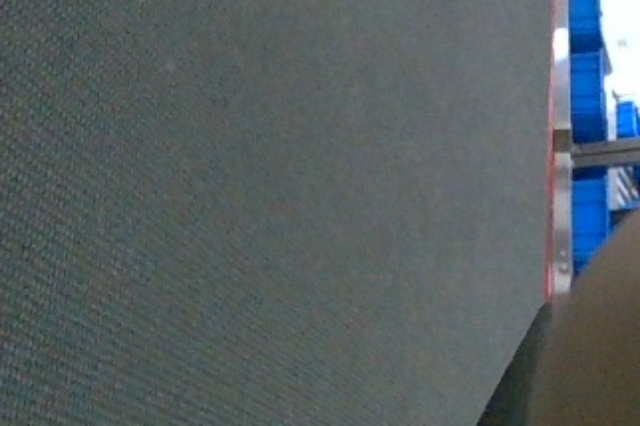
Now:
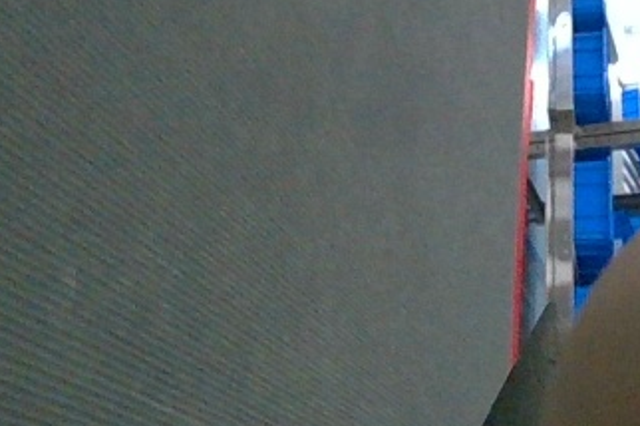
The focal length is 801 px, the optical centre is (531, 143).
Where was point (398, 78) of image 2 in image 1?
[460, 184]
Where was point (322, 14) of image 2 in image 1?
[414, 153]
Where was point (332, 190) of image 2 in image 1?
[424, 293]
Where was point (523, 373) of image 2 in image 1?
on the gripper
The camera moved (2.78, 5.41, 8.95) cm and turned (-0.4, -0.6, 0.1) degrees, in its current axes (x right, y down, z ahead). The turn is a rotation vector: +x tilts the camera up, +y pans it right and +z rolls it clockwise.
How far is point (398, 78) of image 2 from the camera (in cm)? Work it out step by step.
In image 1: (460, 184)
Lens distortion: small
With the camera's turn undone = (460, 184) rotated by (0.4, 0.6, -0.1) degrees = (469, 178)
Parallax in y = 178 - 78 = 100 px
Pixels from centre = 178 - 143 = 35 px
Depth = (focal length × move down - pixels from centre × move ahead) / parallax = (801 × 5.41 - 35 × 8.95) / 100 = (4333.41 - 313.25) / 100 = 4020.16 / 100 = 40.2 cm
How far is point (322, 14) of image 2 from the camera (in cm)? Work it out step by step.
In image 1: (414, 153)
Lens distortion: small
With the camera's turn undone = (414, 153) rotated by (0.4, 0.6, -0.1) degrees = (423, 148)
Parallax in y = 148 - 14 = 134 px
Pixels from centre = 148 - 143 = 5 px
Depth = (focal length × move down - pixels from centre × move ahead) / parallax = (801 × 5.41 - 5 × 8.95) / 134 = (4333.41 - 44.75) / 134 = 4288.66 / 134 = 32.0 cm
